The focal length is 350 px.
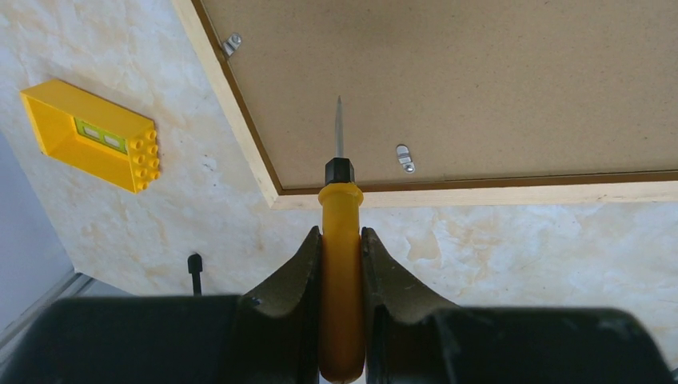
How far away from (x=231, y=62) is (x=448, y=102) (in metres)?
0.144

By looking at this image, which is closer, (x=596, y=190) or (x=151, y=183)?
(x=596, y=190)

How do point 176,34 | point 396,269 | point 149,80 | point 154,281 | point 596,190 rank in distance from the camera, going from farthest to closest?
point 154,281, point 149,80, point 176,34, point 596,190, point 396,269

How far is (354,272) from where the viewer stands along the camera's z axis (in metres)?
0.120

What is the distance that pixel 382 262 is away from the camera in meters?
0.109

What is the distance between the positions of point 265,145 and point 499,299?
0.244m

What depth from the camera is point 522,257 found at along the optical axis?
0.272m

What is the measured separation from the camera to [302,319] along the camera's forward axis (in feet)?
0.271

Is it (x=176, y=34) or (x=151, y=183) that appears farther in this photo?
(x=151, y=183)

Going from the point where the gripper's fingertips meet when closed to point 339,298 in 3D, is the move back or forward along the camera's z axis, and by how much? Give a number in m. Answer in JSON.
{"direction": "back", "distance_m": 0.036}

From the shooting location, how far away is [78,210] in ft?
1.400

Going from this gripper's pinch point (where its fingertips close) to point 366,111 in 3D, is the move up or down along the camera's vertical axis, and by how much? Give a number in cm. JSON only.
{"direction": "up", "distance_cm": 7.1}

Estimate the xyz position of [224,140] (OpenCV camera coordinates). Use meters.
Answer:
(-0.100, -0.043, 0.288)

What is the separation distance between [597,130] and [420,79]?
0.332ft

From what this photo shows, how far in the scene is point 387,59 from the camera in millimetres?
199

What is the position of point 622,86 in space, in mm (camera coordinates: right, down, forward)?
(141, -54, 173)

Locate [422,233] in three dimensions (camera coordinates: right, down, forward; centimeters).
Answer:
(6.5, 3.4, 28.7)

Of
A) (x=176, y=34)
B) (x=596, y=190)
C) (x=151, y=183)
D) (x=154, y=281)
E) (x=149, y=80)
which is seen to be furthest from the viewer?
(x=154, y=281)

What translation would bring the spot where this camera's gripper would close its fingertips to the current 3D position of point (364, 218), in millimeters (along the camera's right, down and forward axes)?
(17, 3, 146)

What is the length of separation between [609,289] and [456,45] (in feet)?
0.750

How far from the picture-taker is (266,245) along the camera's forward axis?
1.175 ft

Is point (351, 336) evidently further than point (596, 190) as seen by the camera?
No

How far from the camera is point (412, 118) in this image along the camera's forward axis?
21.6cm

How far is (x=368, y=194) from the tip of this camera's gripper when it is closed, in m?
0.109

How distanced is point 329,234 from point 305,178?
0.471 feet

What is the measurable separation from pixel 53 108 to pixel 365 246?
292 millimetres

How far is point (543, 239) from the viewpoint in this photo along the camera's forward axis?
256 mm
